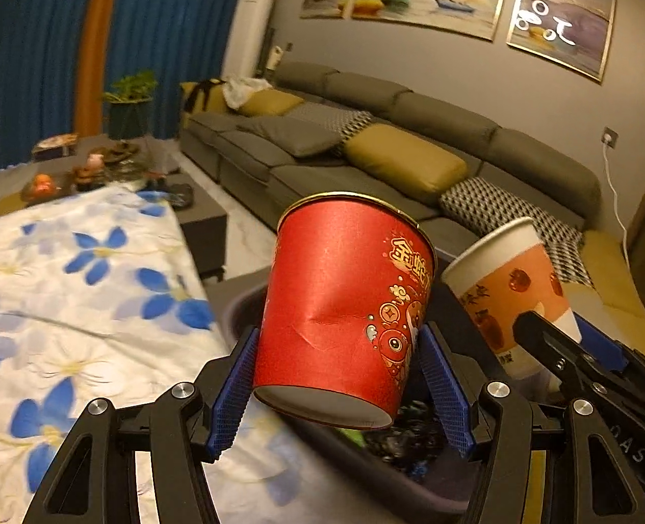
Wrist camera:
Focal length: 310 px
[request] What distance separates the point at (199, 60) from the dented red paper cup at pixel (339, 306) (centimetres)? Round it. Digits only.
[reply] 340
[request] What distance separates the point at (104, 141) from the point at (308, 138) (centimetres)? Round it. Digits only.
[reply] 113
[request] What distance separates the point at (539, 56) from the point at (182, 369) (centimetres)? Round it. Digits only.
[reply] 203
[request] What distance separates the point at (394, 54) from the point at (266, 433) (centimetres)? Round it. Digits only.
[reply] 233
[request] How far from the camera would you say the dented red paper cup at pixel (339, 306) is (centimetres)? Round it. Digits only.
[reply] 10
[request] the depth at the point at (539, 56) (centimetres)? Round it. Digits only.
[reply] 114
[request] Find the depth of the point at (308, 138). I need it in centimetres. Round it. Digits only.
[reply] 165
